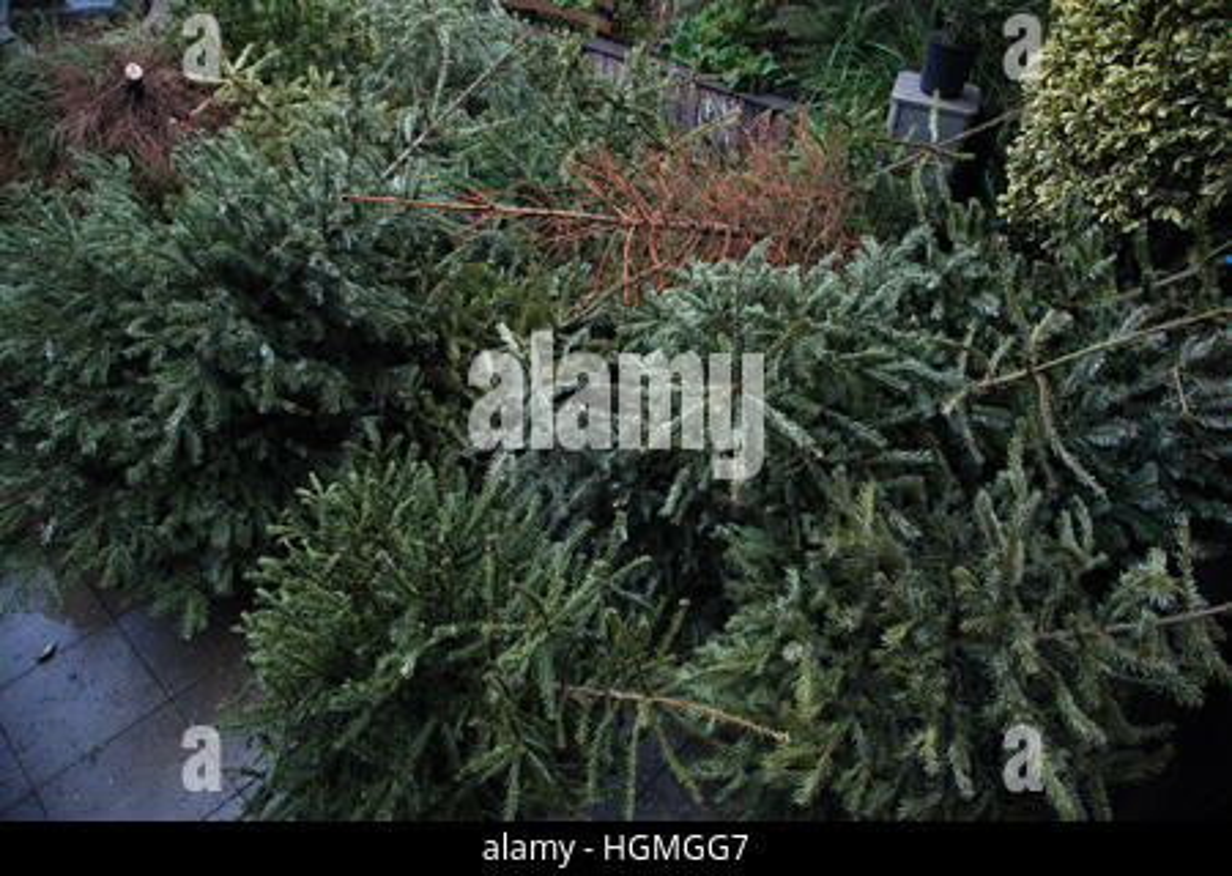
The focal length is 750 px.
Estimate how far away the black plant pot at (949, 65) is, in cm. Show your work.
Endpoints: (946, 32), (946, 100)
Physical size ≈ 31.1 cm
Apparent size = 100 - 32 = 68 px
Depth = focal length * physical size / apparent size = 750 * 31.1 / 68 = 343.0 cm
